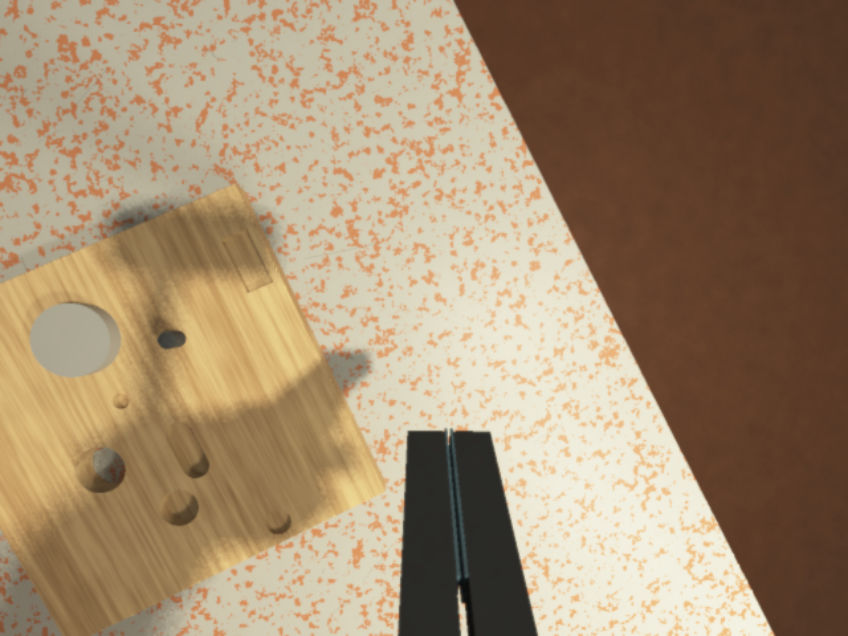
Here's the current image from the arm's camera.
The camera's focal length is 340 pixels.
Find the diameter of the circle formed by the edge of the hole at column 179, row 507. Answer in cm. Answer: 2.4
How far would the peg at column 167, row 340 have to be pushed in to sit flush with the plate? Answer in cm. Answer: 0.9
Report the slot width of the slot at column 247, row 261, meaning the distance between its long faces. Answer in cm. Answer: 1.7
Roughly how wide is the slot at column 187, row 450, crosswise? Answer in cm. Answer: 1.6
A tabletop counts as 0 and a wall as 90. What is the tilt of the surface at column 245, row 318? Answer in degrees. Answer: 0
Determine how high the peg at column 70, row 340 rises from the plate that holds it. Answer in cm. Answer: 0.8
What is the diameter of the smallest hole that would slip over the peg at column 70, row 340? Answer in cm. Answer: 4.4
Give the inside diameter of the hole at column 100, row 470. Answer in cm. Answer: 2.9
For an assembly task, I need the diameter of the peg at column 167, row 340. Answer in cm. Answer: 1.0
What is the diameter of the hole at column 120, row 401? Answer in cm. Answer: 1.0
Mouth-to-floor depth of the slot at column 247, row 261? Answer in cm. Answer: 0.4
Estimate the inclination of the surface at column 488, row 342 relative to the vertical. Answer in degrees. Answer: 90
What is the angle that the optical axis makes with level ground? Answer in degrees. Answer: 85
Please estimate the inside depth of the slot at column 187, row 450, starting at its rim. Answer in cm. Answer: 0.7
